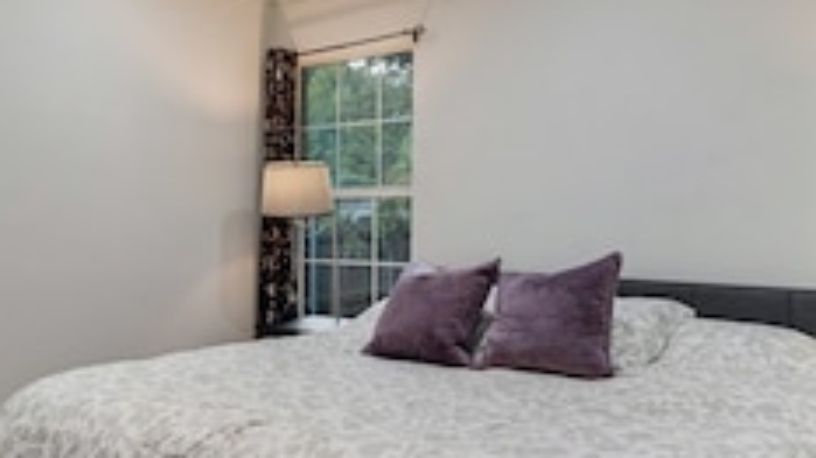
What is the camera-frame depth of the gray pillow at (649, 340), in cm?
307.2
